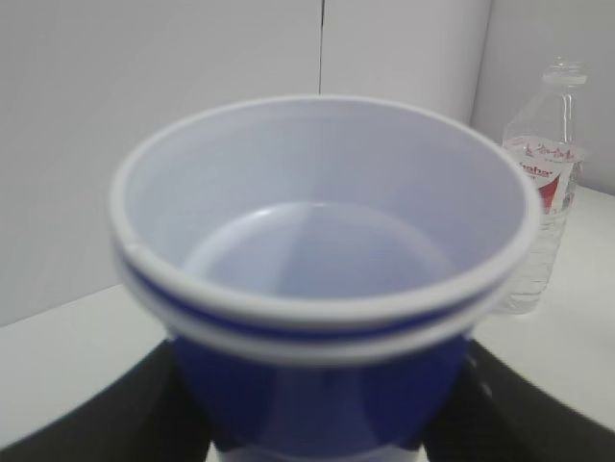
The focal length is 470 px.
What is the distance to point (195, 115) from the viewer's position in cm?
45.6

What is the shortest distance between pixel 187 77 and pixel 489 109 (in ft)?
1.89

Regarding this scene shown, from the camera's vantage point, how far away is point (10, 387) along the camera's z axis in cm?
34.8

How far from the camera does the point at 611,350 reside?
405 mm

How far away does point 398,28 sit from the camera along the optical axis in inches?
24.22

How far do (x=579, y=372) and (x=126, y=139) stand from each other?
42.5 centimetres

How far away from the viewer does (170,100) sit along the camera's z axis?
0.43m

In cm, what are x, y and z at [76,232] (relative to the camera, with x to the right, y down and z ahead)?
(-20.3, 1.5, 41.9)

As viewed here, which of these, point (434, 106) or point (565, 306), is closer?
point (565, 306)

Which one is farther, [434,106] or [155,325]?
[434,106]

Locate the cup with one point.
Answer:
(322, 290)

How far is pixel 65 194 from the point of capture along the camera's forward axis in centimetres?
40.2

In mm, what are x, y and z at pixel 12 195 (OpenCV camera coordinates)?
(-232, -15, 374)

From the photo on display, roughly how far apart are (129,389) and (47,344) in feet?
1.21

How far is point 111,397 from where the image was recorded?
77mm

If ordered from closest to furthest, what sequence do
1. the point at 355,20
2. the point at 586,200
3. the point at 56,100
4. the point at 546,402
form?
1. the point at 546,402
2. the point at 56,100
3. the point at 355,20
4. the point at 586,200

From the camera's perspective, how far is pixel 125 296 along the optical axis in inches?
17.78

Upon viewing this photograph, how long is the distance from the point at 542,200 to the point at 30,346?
16.69 inches
